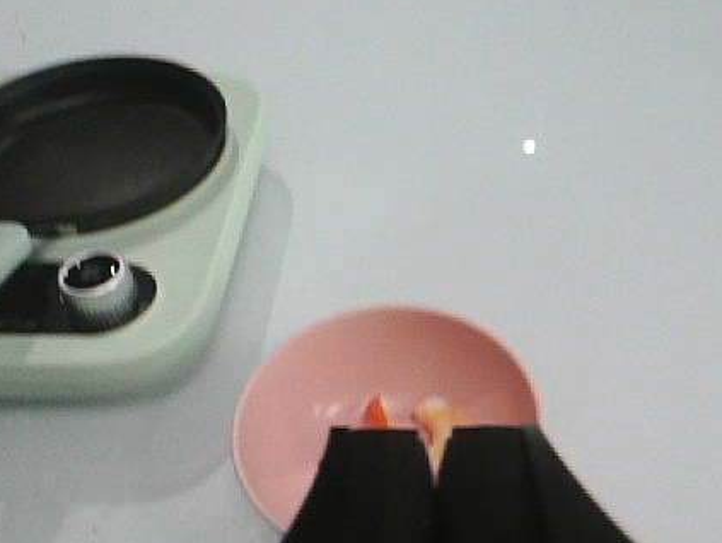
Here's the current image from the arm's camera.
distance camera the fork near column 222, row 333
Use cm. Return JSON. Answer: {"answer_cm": null}
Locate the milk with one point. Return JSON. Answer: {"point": null}
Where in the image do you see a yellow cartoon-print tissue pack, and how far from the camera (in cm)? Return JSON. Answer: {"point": null, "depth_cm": null}
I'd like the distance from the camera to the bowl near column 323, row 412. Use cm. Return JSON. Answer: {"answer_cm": 41.5}
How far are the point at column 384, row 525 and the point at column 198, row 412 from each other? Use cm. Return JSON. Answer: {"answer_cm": 37.3}
